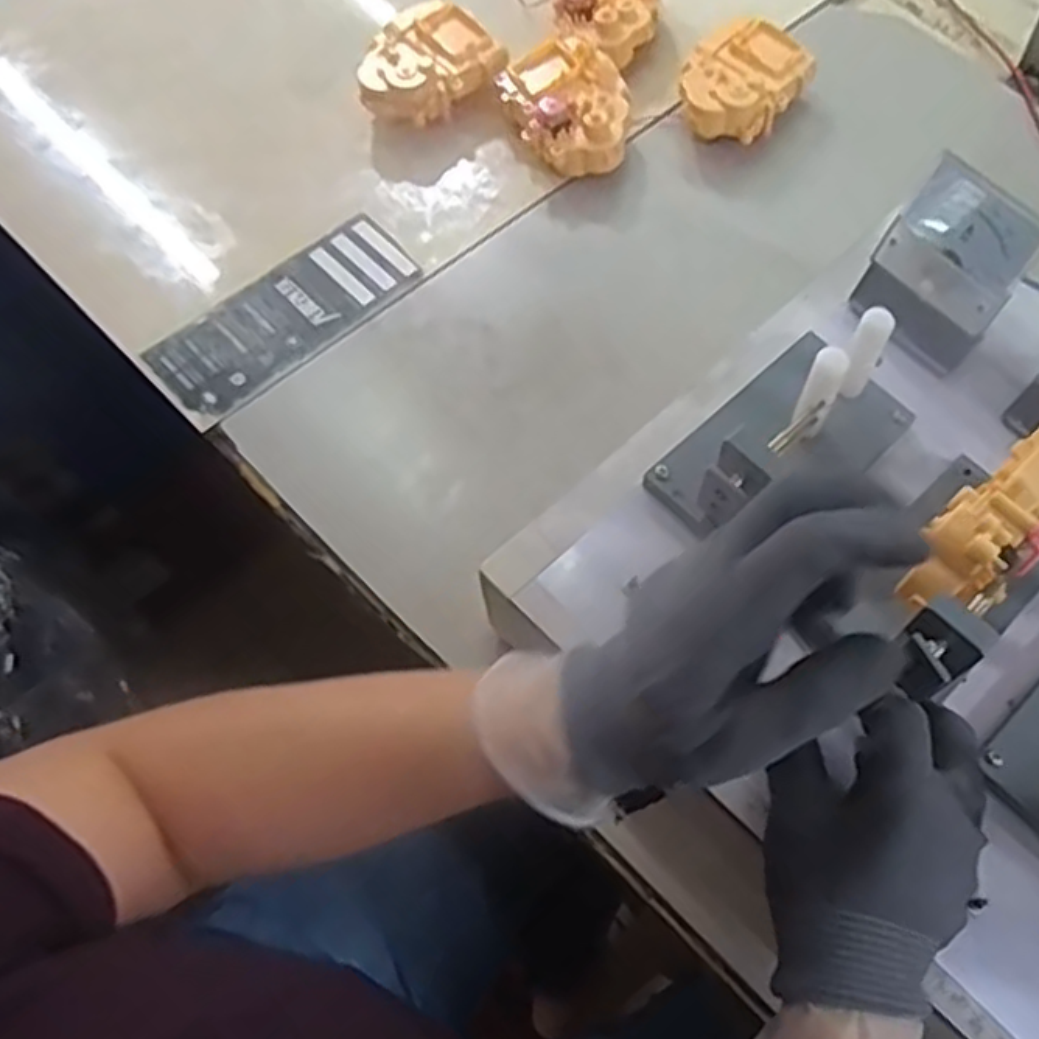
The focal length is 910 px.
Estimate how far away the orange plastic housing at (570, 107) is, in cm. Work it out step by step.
Edges: (568, 35), (568, 179)
Physical size ≈ 9.4 cm
Apparent size = 179 - 35 = 144 px
Distance = focal length × physical size / apparent size = 910 × 9.4 / 144 = 59.4 cm
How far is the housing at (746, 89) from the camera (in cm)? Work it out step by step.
Edges: (785, 32), (695, 137)
Physical size ≈ 9.3 cm
Apparent size = √((785 - 695)² + (137 - 32)²) = 138 px
Distance = focal length × physical size / apparent size = 910 × 9.3 / 138 = 61.3 cm
